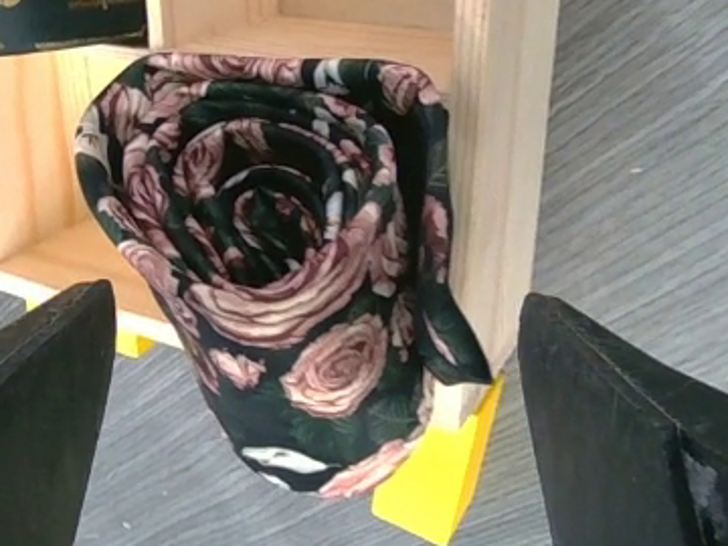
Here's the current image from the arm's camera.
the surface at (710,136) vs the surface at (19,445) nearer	the surface at (19,445)
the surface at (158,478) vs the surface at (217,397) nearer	the surface at (217,397)
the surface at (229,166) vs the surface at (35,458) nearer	the surface at (35,458)
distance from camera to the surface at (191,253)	16.8 cm
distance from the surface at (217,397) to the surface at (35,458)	5.6 cm
